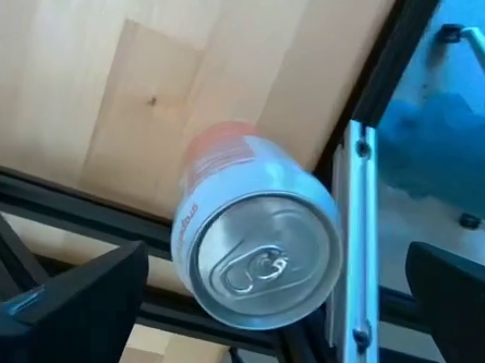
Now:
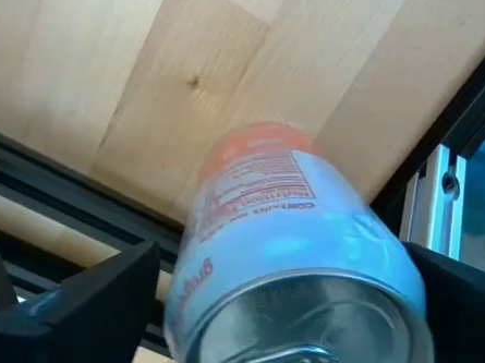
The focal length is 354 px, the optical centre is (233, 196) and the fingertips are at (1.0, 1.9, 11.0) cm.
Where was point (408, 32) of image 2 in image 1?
[308, 41]
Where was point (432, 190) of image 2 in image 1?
[349, 155]
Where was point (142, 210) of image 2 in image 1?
[129, 211]
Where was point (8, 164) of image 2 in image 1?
[13, 187]
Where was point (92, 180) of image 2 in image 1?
[82, 192]
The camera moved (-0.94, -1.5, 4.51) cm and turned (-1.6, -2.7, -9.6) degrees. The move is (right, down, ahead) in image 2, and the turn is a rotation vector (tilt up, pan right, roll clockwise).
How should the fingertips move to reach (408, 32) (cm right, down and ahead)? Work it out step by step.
In image 1: (308, 41)
Lens distortion: small
Without the rotation = (308, 41) rotated by (1.6, 2.7, 9.6) degrees = (353, 44)
Parallax in x = 353 − 408 = -55 px
Pixels from centre = 353 − 233 = 120 px
Depth = (focal length × move right − pixels from centre × move ahead) / parallax = (354 × (-0.94) − 120 × 4.51) / (-55) = (-332.76 − 541.2) / (-55) = -873.96 / (-55) = 15.9 cm
Right of the camera ≈ 8.0 cm
Down from the camera ≈ -7.5 cm
Offset = (right, down, depth) − fingertips = (8.0, -7.5, 15.9) − (1.0, 1.9, 11.0) = (7.0, -9.4, 4.9) cm
Between the fingers? no
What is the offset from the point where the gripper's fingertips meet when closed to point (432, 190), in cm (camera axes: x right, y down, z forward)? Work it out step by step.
In image 1: (349, 155)
Lens distortion: small
Without the rotation = (349, 155) rotated by (1.6, 2.7, 9.6) degrees = (374, 166)
Parallax in x = 374 − 432 = -58 px
Pixels from centre = 374 − 233 = 141 px
Depth = (focal length × move right − pixels from centre × move ahead) / parallax = (354 × (-0.94) − 141 × 4.51) / (-58) = (-332.76 − 635.91) / (-58) = -968.67 / (-58) = 16.7 cm
Right of the camera = (x − centre x) × depth / focal length = (432 − 233) × 16.7 / 354 = 9.4 cm
Down from the camera = (y − centre y) × depth / focal length = (190 − 196) × 16.7 / 354 = -0.3 cm
Offset = (right, down, depth) − fingertips = (9.4, -0.3, 16.7) − (1.0, 1.9, 11.0) = (8.4, -2.2, 5.7) cm
Between the fingers? no
